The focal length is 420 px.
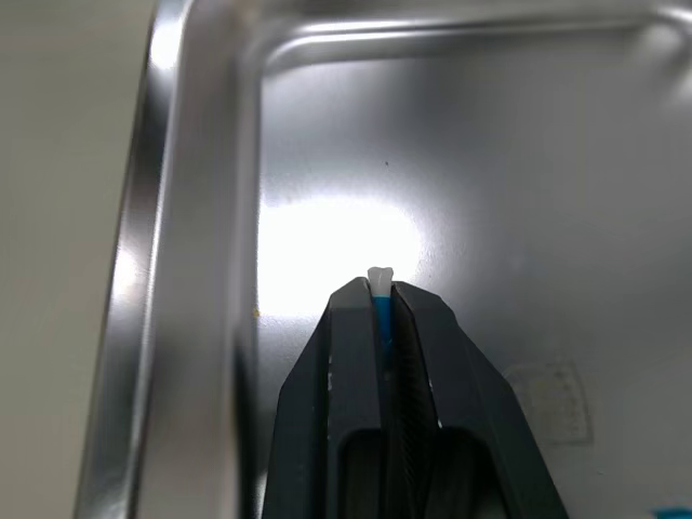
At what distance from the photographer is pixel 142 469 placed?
0.279ft

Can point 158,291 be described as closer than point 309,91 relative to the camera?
Yes

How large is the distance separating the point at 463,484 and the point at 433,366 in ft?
0.057

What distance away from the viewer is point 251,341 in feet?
0.368

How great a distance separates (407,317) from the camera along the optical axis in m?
0.081

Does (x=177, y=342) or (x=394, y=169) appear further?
(x=394, y=169)

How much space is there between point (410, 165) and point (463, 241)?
30 millimetres

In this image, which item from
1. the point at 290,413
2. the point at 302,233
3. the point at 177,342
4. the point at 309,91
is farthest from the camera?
the point at 309,91

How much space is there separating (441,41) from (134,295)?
0.139m

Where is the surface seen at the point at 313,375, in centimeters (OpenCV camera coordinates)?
(-0.6, 1.9, 6.9)

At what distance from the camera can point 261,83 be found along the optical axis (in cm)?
14.9

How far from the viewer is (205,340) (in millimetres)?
106

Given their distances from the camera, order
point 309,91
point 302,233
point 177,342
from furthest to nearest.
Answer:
1. point 309,91
2. point 302,233
3. point 177,342

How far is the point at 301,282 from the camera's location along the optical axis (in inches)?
4.71

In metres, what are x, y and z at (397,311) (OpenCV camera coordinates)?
(0.011, 0.011, 0.091)

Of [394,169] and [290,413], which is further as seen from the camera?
[394,169]

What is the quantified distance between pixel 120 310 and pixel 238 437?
0.134 feet

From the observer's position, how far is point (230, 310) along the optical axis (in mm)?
114

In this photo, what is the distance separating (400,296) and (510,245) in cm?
5.4

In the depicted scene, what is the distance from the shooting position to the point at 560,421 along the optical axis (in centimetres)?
10.6

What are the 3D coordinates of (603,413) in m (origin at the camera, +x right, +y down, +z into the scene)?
(0.066, 0.039, 0.107)

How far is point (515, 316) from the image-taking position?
11.7cm
